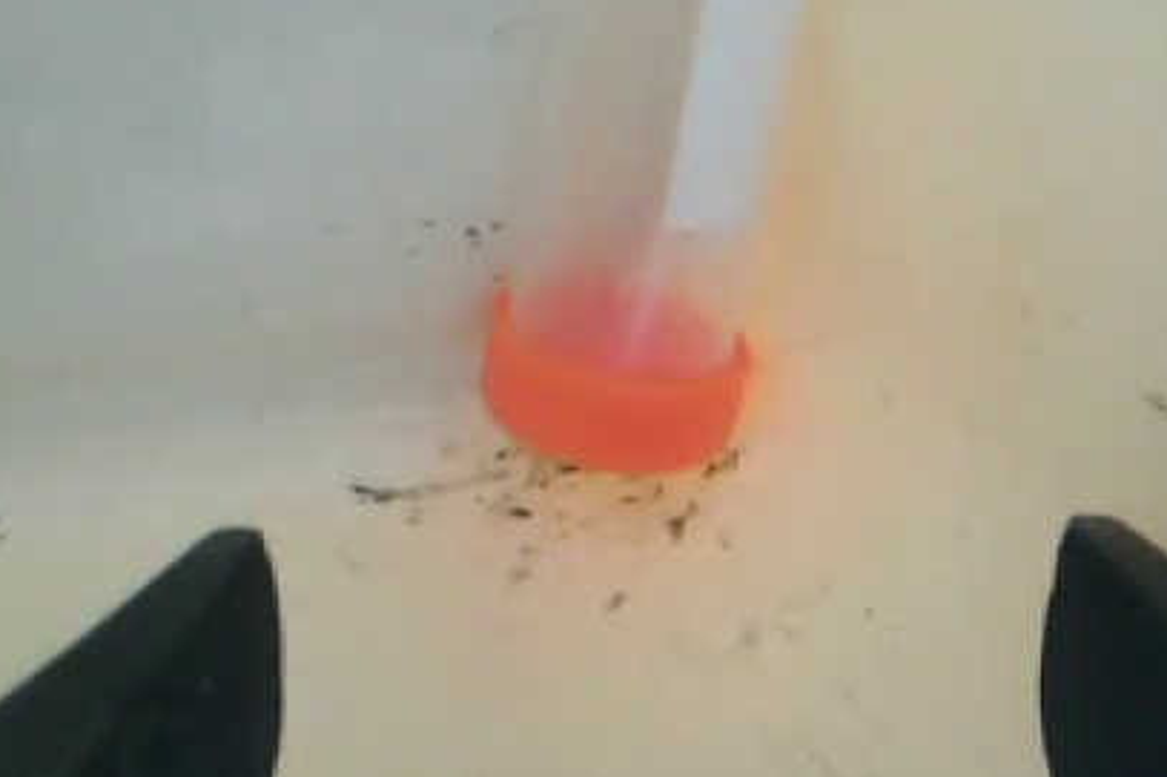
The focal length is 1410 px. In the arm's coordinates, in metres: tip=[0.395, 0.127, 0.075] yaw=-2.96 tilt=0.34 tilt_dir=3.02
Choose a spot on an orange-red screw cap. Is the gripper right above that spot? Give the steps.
Orange-red screw cap: pixel (609, 382)
Spot straight below the gripper: (478, 247)
Error right in the image ≈ 0.016 m
Error up in the image ≈ -0.022 m
Image right, in the arm's axes = (cos(yaw), sin(yaw)) = (cos(-2.96), sin(-2.96)) = (-0.984, -0.181)
Image up, in the arm's axes = (-sin(yaw), cos(yaw)) = (0.181, -0.984)
Move = error right × image right + error up × image up = 0.016 × (-0.984, -0.181) + (-0.022) × (0.181, -0.984) = (-0.020, 0.019) m
Target = tip + move = (0.395, 0.127) + (-0.020, 0.019) = (0.375, 0.146) m
Length of the move = √((-0.020)² + 0.019²) = 0.028 m
Lined up (within 0.02 m)? 0.028 ≥ 0.02, so no
